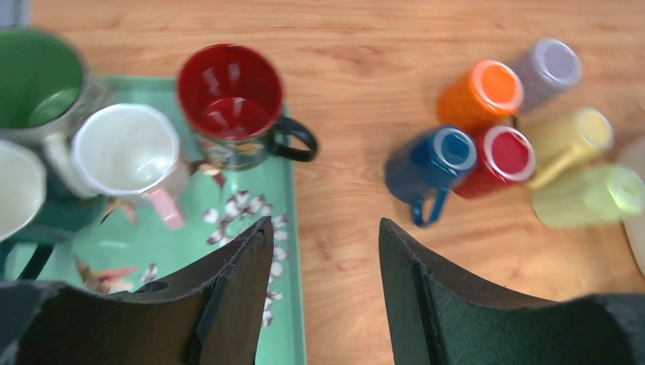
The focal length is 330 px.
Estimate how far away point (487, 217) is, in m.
0.481
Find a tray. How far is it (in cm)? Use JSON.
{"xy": [128, 241], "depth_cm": 36.7}
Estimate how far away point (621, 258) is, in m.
0.516
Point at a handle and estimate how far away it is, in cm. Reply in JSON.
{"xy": [55, 142], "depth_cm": 28.6}
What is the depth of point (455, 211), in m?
0.472
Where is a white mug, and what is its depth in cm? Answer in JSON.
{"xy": [126, 160], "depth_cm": 31.8}
